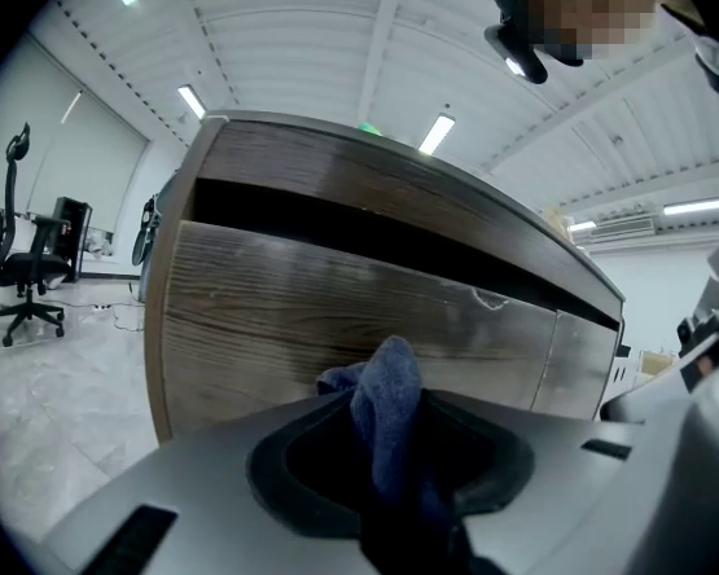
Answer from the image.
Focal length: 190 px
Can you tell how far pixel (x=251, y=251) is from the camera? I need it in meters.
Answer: 0.11 m
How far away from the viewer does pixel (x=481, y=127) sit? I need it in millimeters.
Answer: 1750 mm
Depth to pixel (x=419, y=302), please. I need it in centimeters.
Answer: 13 cm
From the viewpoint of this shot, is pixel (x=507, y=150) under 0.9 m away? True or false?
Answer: false
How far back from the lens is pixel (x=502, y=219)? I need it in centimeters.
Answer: 14 cm
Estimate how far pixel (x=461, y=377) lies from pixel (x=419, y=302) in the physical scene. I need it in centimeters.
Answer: 8 cm
